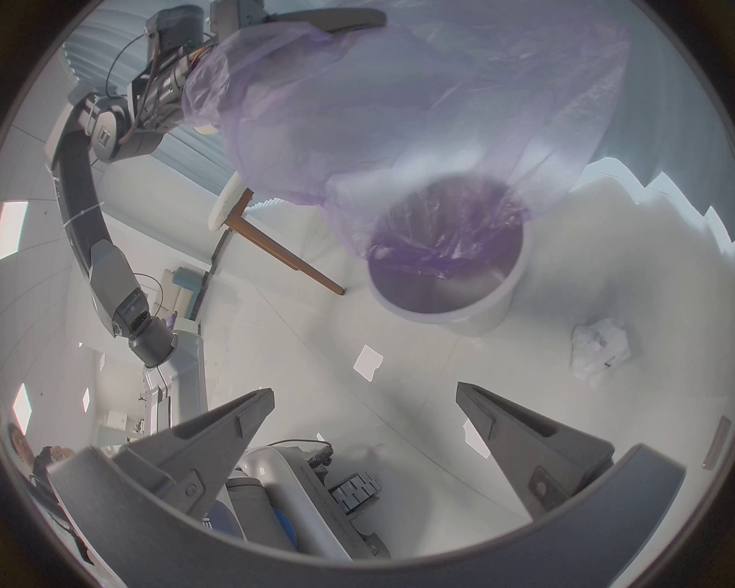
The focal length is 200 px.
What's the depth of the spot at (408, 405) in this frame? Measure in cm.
The camera is 40.8 cm from the spot at (408, 405).
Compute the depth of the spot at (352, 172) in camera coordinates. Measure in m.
The camera is 0.191 m from the spot at (352, 172).
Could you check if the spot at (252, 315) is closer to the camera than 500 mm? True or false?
false
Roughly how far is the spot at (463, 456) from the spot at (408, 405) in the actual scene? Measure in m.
Estimated: 0.159 m.
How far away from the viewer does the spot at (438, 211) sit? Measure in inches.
Roughly 8.9 in from the viewpoint.
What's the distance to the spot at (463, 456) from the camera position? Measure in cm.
29.9 cm or so.
